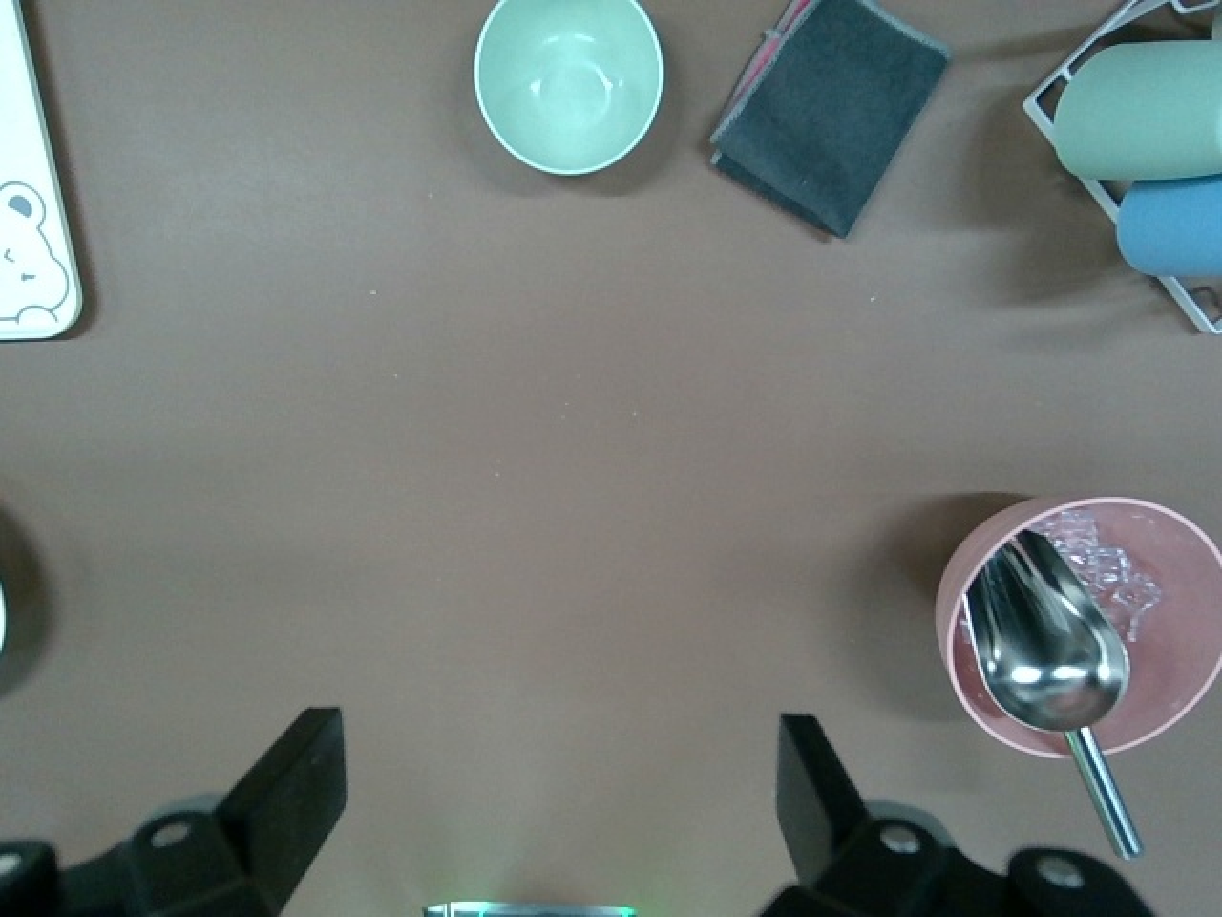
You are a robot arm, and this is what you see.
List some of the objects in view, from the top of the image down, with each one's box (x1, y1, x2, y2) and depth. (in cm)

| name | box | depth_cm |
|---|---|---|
| mint green bowl | [474, 0, 664, 176] | 50.2 |
| dark green cloth | [712, 0, 951, 239] | 50.1 |
| blue cup | [1117, 174, 1222, 277] | 43.7 |
| pink bowl | [936, 497, 1222, 757] | 54.0 |
| silver metal spoon | [964, 531, 1142, 860] | 53.0 |

